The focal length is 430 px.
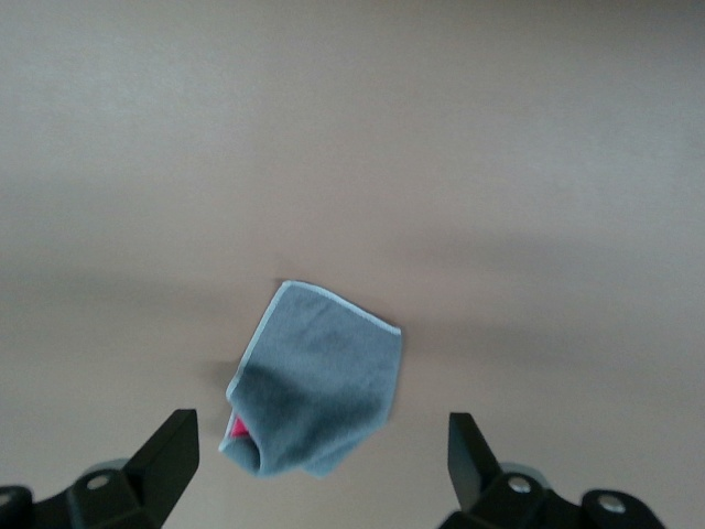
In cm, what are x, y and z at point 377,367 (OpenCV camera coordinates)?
(2.1, 9.9, 41.5)

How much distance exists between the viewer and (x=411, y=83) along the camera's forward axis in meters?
0.36

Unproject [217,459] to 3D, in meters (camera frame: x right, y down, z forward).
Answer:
(-0.145, 0.203, 0.445)

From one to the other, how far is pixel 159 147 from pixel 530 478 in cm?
37.5

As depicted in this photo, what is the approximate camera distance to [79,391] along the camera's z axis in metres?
0.42

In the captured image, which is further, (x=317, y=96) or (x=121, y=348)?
(x=121, y=348)

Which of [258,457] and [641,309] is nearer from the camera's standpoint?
[258,457]

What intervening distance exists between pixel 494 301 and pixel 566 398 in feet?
0.44

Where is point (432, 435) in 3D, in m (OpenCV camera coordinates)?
(0.080, 0.177, 0.442)

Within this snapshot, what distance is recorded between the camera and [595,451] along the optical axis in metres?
0.45

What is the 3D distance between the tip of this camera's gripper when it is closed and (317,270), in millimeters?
243

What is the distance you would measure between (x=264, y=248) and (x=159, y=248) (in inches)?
3.83

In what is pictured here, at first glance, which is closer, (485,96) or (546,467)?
(485,96)

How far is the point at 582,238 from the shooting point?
395 millimetres

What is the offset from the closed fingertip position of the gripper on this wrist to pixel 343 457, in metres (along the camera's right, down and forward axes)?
(-0.002, 0.140, 0.278)

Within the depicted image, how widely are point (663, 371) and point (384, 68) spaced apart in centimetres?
40.4

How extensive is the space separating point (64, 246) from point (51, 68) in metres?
0.15

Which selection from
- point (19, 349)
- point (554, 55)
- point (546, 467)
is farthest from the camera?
point (546, 467)

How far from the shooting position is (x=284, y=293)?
40.1 cm

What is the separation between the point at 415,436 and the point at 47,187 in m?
0.42

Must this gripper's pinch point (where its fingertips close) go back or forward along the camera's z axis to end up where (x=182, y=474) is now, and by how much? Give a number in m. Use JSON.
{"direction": "back", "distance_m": 0.027}

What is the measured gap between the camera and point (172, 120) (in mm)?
364

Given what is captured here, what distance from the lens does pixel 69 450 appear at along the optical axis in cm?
43.8

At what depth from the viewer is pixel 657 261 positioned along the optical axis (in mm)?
402

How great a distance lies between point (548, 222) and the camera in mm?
391

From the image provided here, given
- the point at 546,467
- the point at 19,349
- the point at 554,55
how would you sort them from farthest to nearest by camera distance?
the point at 546,467, the point at 19,349, the point at 554,55

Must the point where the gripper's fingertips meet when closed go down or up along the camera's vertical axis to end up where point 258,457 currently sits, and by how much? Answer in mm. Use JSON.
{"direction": "down", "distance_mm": 113}
